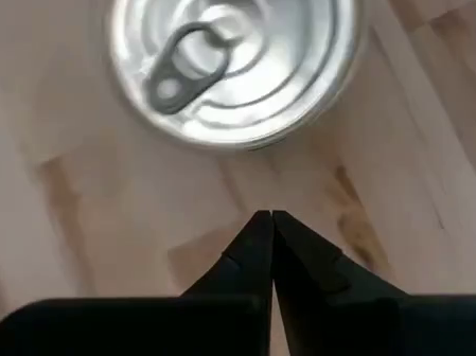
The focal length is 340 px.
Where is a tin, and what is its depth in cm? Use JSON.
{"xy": [235, 53], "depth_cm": 14.4}
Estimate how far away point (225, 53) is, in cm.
14.5
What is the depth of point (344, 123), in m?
0.143
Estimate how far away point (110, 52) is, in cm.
16.0
